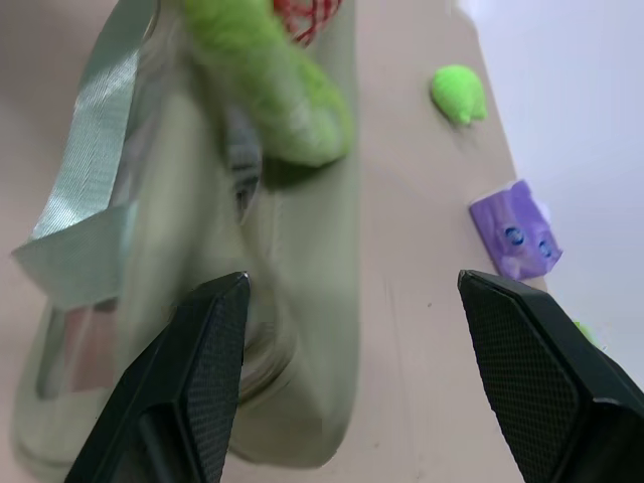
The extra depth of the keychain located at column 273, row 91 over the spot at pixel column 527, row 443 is 3.5 centimeters.
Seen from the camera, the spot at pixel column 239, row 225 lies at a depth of 12.5 centimeters.
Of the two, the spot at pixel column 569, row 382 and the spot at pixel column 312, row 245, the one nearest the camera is the spot at pixel column 569, row 382.
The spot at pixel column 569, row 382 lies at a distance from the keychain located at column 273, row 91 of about 9.3 centimeters.
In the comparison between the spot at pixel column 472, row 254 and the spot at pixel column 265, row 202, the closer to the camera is the spot at pixel column 265, row 202.
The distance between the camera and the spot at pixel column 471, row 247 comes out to 47.5 centimeters.
